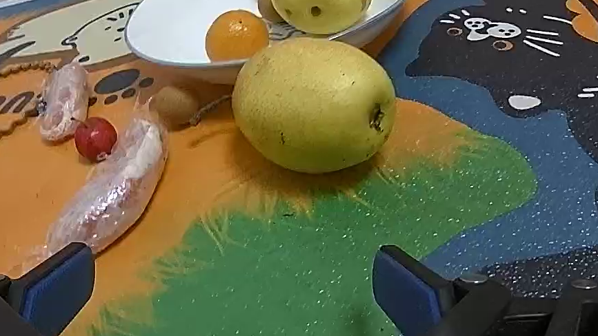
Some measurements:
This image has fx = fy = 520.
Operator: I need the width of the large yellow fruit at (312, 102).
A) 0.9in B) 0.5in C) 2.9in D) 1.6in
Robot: C
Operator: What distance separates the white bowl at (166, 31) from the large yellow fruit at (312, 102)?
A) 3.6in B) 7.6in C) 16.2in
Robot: B
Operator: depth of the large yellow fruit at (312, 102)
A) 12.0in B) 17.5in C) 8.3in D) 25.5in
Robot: C
